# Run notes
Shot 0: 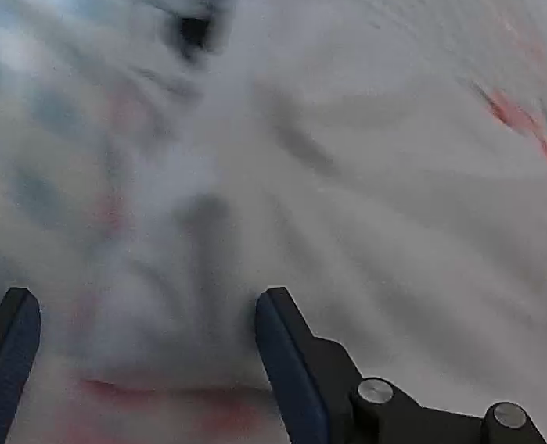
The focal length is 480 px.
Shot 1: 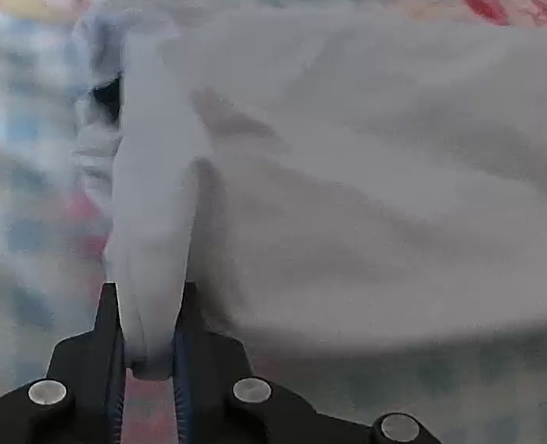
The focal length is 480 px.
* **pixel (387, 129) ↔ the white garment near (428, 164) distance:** 2.2 cm
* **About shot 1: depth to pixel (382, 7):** 30.0 cm
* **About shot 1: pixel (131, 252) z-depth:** 10.7 cm
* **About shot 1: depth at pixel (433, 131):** 19.6 cm
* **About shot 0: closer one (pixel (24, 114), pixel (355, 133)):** pixel (24, 114)
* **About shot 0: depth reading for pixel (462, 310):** 19.9 cm
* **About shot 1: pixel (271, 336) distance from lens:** 13.7 cm
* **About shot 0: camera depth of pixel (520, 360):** 21.6 cm
